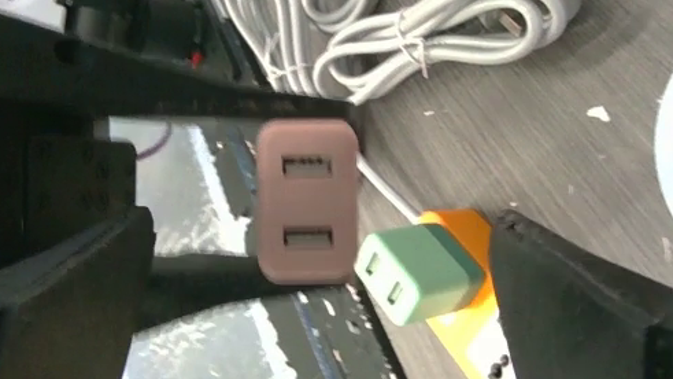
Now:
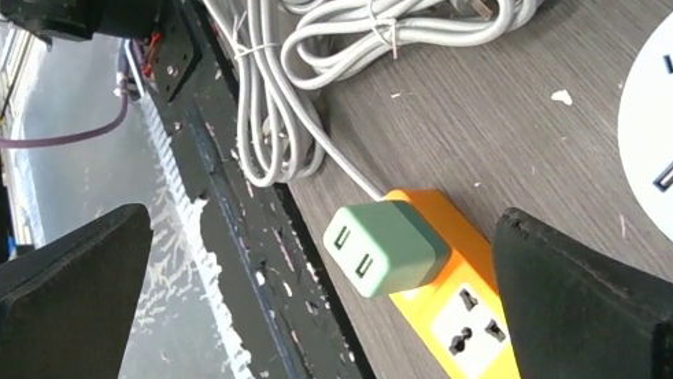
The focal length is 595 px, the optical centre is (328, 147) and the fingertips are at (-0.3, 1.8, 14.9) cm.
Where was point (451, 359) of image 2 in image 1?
out of view
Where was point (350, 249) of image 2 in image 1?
[381, 276]
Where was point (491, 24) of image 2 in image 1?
[520, 40]
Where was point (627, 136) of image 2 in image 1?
[665, 158]
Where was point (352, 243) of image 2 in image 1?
[383, 270]
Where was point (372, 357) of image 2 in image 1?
out of view
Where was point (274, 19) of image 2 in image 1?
[306, 40]
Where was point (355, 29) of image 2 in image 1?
[384, 48]
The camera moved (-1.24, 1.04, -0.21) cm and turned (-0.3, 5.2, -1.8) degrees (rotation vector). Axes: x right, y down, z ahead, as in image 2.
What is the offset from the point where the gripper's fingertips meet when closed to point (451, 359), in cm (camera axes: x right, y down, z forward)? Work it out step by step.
In image 1: out of view, so can't triangulate
Depth by eye ≈ 28.1 cm
Right of the camera = (x − centre x) × depth / focal length = (451 − 328) × 28.1 / 595 = 5.8 cm
Down from the camera = (y − centre y) × depth / focal length = (359 − 147) × 28.1 / 595 = 10.0 cm
Offset = (right, down, depth) − fingertips = (5.8, 10.0, 28.1) − (-0.3, 1.8, 14.9) = (6.1, 8.2, 13.2) cm
Would closing now pinch that exact spot? no
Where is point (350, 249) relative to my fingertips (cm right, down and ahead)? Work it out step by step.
In image 1: (381, 276)
Lens distortion: small
Corrected for the turn = (381, 276) rotated by (0.3, -5.2, 1.8) degrees = (323, 273)
Disparity in x = 323 − 350 = -27 px
Pixels from centre = 323 − 328 = -5 px
Depth = (focal length × move right − pixels from centre × move ahead) / disparity = (595 × (-1.24) − (-5) × (-0.21)) / (-27) = (-737.8 − 1.05) / (-27) = -738.85 / (-27) = 27.4 cm
Right of the camera = (x − centre x) × depth / focal length = (350 − 328) × 27.4 / 595 = 1.0 cm
Down from the camera = (y − centre y) × depth / focal length = (249 − 147) × 27.4 / 595 = 4.7 cm
Offset = (right, down, depth) − fingertips = (1.0, 4.7, 27.4) − (-0.3, 1.8, 14.9) = (1.3, 2.9, 12.5) cm
Would closing now pinch that exact spot? no
